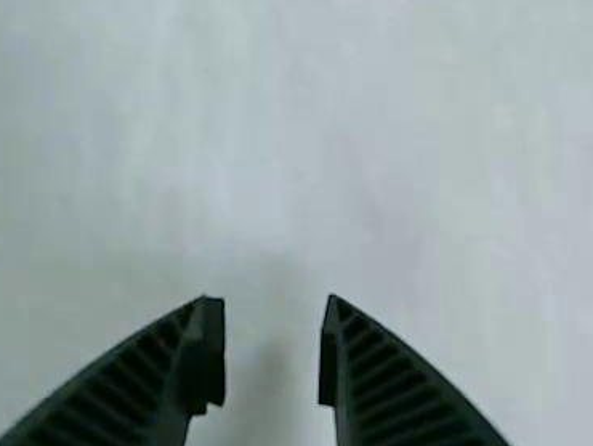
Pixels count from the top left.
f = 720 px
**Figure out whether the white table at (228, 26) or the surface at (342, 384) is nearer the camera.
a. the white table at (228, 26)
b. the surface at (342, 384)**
b.

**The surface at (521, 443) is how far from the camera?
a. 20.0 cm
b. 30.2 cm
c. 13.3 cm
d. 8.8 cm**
c.

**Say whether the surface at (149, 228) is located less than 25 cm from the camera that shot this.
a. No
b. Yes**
b.

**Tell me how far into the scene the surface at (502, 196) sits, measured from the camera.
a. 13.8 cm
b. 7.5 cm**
a.

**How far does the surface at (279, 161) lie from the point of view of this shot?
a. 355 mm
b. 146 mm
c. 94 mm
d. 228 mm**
b.

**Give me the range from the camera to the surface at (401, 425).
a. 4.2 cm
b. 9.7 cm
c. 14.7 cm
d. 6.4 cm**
b.

